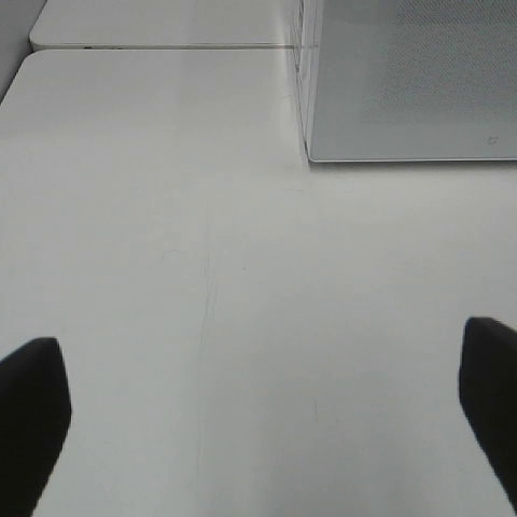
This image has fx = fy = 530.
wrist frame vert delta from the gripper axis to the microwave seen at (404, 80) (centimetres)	up 3.3
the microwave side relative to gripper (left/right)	right
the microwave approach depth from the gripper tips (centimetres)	38.4
